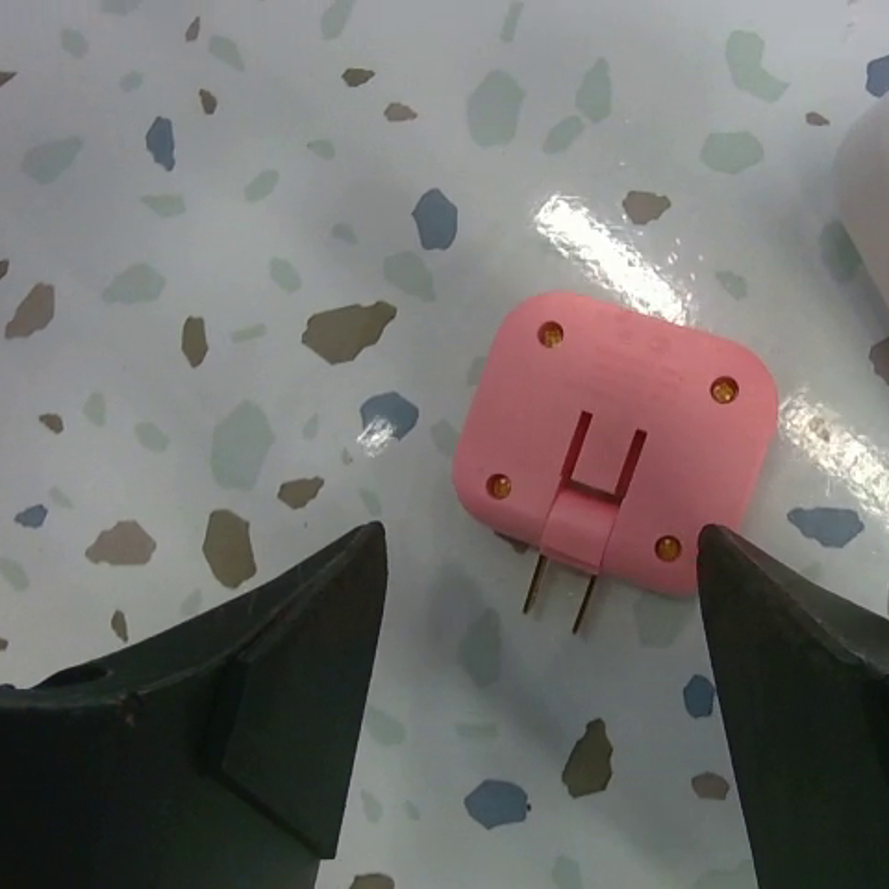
- the pink square adapter sideways correction (millimeters; use signs: + is left): -17
- remaining gripper advance to the pink square adapter (millimeters): 23
